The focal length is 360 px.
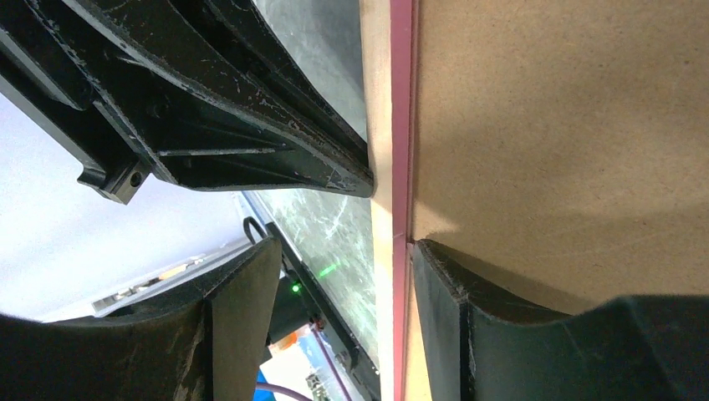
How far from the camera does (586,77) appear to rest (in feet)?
0.235

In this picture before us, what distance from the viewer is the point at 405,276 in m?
0.172

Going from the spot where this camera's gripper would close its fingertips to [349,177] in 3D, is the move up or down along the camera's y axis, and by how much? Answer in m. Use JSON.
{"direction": "up", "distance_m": 0.027}

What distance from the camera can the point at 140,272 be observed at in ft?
2.188

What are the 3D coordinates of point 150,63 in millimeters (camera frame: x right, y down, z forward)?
(-55, -35, 93)

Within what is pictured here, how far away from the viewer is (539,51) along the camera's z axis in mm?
76

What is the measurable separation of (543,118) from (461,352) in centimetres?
5.5

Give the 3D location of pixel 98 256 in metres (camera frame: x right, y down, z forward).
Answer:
(-0.428, 0.093, 0.585)

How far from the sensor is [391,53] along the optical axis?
0.103 metres

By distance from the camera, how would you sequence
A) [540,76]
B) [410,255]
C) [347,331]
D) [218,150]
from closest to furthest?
[540,76], [218,150], [410,255], [347,331]

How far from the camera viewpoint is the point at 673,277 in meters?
0.074

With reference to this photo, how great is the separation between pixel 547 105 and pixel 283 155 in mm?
93

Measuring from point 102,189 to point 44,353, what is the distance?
0.109 metres

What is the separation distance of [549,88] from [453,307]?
53mm

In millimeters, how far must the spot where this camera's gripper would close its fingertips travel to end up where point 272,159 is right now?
45

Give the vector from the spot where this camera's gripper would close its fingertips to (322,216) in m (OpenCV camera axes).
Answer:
(-0.025, -0.005, 0.137)

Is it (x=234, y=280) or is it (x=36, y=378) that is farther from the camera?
(x=234, y=280)

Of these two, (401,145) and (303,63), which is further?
(303,63)

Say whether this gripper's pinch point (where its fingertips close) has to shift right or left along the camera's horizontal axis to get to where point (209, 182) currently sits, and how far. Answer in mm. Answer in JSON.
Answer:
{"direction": "left", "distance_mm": 57}

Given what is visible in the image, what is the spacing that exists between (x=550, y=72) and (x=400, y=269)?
111 mm

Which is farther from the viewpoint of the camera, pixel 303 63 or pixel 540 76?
pixel 303 63

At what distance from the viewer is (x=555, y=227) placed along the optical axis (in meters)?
0.092

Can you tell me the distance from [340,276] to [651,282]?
25.5 centimetres

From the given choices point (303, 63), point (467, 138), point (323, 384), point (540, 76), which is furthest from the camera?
point (323, 384)

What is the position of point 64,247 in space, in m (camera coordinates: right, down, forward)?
(-0.445, 0.073, 0.538)

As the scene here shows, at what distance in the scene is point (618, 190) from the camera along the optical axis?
0.075 meters

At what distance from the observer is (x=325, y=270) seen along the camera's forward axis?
0.351 metres
